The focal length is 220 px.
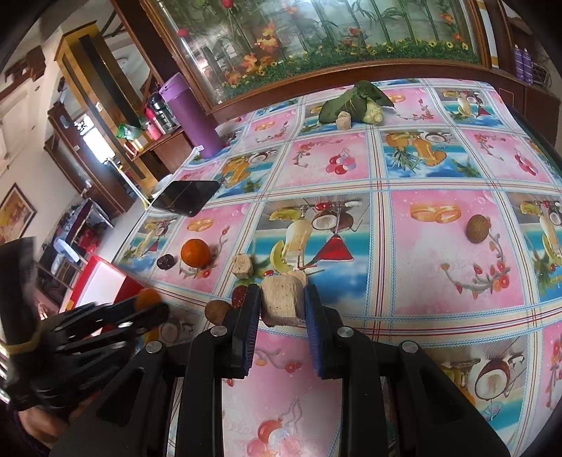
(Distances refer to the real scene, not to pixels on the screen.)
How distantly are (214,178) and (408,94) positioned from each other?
42.1cm

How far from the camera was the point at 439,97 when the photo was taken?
0.871 ft

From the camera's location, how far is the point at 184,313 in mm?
204

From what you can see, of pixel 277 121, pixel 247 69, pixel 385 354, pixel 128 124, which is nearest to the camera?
pixel 385 354

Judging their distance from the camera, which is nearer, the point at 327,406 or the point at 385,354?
the point at 385,354

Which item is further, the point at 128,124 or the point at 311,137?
the point at 128,124

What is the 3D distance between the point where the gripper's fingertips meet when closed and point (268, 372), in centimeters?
6.6

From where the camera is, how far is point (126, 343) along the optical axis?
0.104 meters

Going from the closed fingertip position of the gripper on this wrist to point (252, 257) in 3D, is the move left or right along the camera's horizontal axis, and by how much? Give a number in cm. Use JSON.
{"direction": "left", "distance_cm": 2.9}

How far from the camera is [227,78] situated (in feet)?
3.654

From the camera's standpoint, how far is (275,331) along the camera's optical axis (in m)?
0.158

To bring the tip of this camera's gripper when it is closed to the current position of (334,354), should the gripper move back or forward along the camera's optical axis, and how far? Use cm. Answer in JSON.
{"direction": "back", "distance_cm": 6.3}

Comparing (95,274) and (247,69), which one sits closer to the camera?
(95,274)

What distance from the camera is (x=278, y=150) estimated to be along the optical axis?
352 mm

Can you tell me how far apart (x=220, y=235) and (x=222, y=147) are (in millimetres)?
310

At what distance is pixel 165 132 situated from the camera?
4.854 ft

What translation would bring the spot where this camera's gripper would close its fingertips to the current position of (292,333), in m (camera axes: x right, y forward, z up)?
(0.009, 0.022, -0.038)

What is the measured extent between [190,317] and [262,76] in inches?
52.54

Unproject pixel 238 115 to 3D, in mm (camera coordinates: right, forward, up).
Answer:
(-269, 1244, 783)

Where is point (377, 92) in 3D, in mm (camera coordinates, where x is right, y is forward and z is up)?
(158, 266, 228)

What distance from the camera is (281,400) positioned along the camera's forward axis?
0.390ft

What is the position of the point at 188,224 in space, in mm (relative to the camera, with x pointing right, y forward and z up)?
(-139, 312, 16)

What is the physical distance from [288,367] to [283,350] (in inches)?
0.55

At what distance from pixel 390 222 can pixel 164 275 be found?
0.911ft

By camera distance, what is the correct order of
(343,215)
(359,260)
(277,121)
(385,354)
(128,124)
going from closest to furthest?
(385,354), (359,260), (343,215), (277,121), (128,124)

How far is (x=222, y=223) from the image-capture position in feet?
0.901

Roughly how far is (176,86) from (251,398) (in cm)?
52.8
